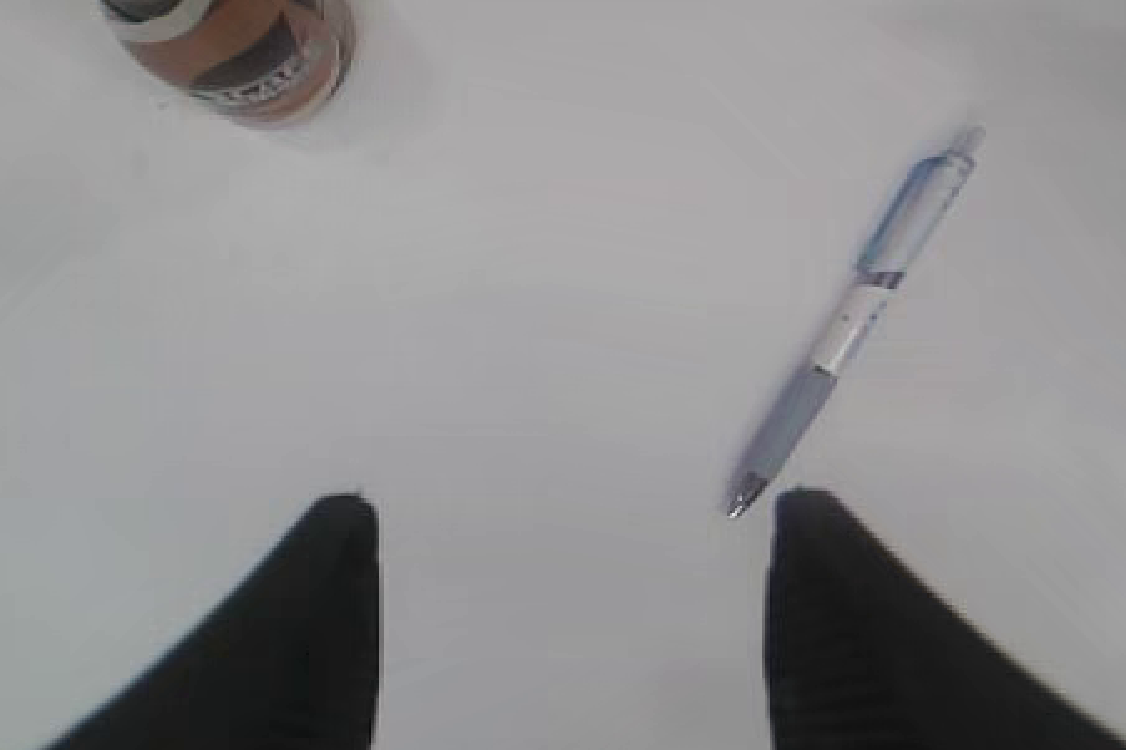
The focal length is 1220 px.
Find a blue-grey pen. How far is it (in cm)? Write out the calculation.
Pixel: (932, 185)
Opposite edges: (728, 509), (969, 128)
Span in the image = √((969 − 728)² + (509 − 128)²) = 451 px
Actual span ≈ 14.8 cm
Depth = focal length × actual span ÷ span in the image = 1220 × 14.8 ÷ 451 = 40.0 cm
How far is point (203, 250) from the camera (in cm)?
40.8
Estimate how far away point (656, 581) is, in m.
0.400
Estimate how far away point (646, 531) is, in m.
0.401
